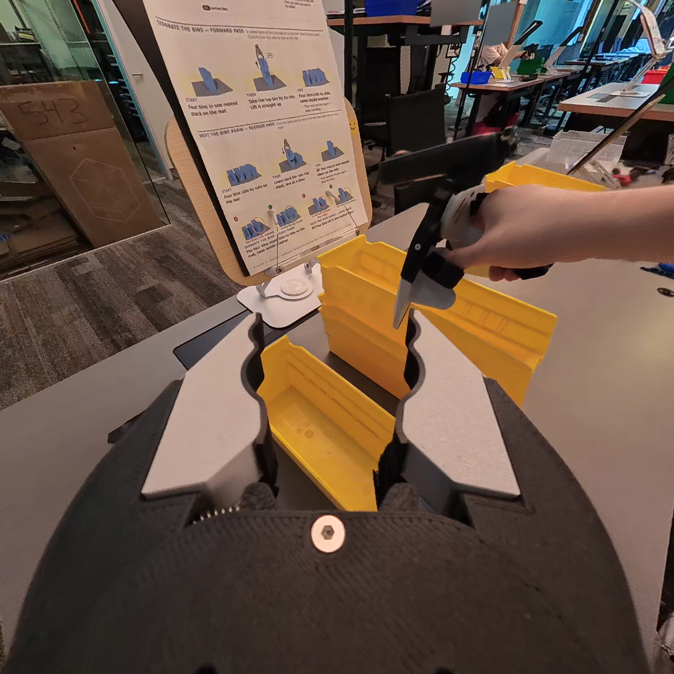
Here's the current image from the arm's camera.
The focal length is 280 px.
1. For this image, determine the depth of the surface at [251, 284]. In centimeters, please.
45.7cm.
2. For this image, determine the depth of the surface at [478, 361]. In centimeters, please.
30.2cm.
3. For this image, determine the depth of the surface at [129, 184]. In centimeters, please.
214.9cm.
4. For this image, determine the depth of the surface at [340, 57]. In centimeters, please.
339.2cm.
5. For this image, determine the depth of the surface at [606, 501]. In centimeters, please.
35.1cm.
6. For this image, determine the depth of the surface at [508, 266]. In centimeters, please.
24.3cm.
